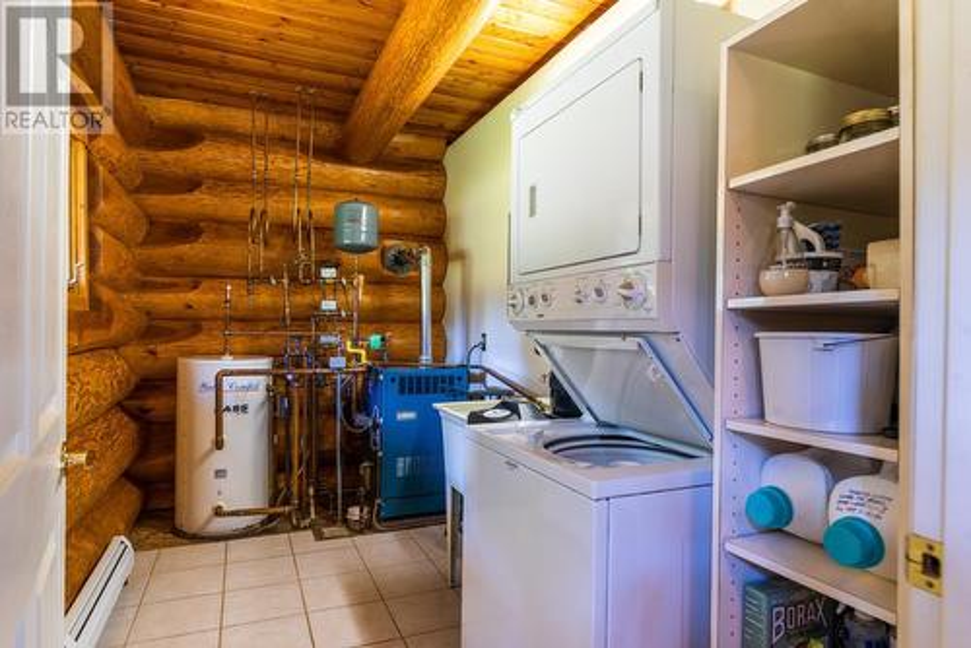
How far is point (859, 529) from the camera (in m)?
0.986
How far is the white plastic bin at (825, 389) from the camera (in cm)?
102.9
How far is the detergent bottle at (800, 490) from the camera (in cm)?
116.3
